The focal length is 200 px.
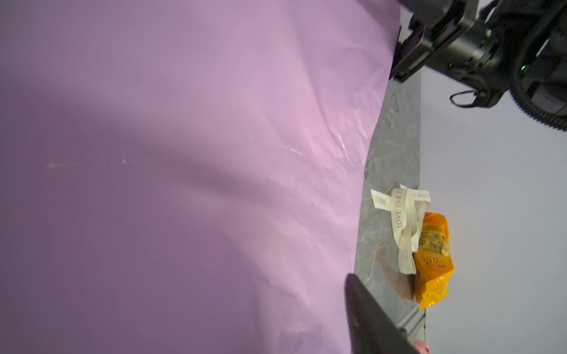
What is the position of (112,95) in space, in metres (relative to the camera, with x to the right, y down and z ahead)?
(-0.079, -0.033, 0.090)

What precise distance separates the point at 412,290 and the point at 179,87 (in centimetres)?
58.6

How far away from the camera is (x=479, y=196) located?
51.5 centimetres

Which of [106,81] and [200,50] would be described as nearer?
[106,81]

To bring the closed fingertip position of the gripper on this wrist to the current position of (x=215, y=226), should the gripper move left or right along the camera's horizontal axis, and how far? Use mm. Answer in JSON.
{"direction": "left", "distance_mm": 44}

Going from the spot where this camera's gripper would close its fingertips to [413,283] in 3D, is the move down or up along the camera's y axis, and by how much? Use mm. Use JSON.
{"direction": "down", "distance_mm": 193}

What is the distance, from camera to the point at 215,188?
0.410 feet

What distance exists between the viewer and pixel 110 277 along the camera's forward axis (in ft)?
0.300

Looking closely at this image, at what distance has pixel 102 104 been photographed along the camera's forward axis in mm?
88

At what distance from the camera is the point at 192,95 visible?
0.113m

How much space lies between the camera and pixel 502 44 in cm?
21.9

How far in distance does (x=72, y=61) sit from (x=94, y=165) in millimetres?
40

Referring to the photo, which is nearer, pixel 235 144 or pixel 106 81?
pixel 106 81

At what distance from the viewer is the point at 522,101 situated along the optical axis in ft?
0.761

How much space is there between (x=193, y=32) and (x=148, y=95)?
1.75 inches

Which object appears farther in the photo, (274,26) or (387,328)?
(274,26)

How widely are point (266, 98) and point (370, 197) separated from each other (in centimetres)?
23.3

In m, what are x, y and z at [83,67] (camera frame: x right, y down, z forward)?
(-0.086, -0.042, 0.084)

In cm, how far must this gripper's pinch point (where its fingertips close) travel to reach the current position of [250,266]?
5.6

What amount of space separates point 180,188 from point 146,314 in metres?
0.062

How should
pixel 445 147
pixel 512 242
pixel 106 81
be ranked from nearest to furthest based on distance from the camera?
pixel 106 81
pixel 512 242
pixel 445 147

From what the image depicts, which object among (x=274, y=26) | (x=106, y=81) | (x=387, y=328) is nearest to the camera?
(x=387, y=328)

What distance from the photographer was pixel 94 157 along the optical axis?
0.087m

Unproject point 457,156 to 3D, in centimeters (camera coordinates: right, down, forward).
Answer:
(47.4, -4.5, 55.1)

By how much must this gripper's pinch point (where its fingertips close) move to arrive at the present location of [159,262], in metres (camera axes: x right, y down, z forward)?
(-0.066, -0.007, 0.011)

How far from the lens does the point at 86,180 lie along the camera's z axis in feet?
0.280
